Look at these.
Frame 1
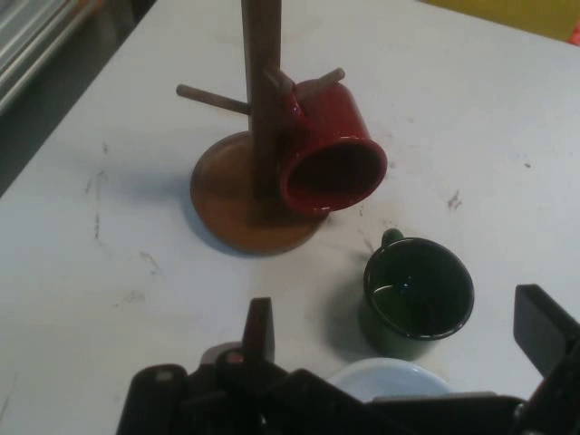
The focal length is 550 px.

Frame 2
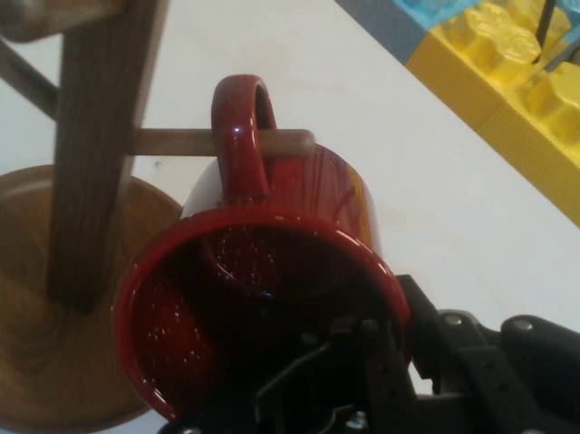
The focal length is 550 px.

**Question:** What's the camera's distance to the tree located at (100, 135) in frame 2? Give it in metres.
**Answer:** 0.175m

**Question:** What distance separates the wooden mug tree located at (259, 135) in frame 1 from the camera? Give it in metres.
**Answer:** 0.468m

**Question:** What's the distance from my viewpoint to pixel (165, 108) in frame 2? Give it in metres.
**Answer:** 0.389m

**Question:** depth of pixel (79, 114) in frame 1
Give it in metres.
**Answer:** 0.610m

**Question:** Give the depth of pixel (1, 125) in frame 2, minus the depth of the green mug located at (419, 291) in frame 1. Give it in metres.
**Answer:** -0.157m

